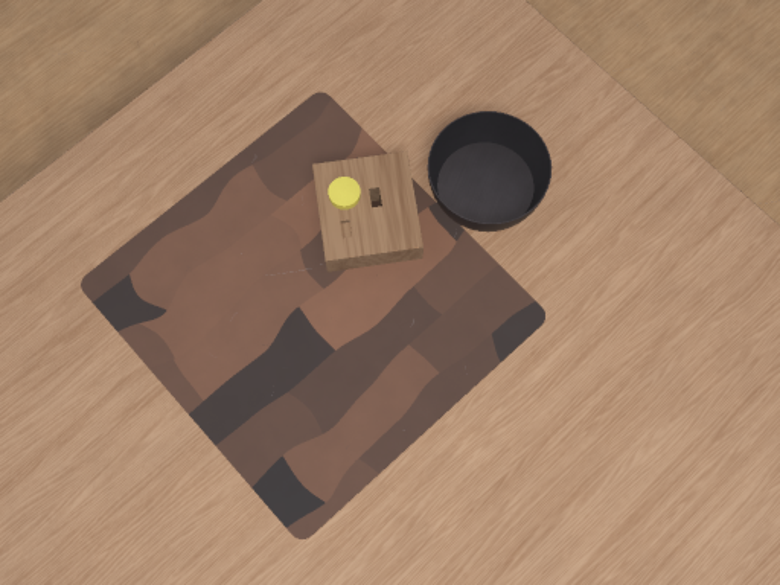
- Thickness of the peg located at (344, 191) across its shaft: 4 cm
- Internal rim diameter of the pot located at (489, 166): 13 cm
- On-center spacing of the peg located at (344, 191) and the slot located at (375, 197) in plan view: 3 cm
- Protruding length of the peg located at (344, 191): 1 cm
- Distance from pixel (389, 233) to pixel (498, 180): 15 cm
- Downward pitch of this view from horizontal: 72°
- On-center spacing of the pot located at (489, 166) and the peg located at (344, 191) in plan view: 16 cm
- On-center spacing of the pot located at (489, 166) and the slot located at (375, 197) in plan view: 13 cm
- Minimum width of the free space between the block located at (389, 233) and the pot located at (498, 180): 2 cm
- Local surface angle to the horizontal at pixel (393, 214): 0°
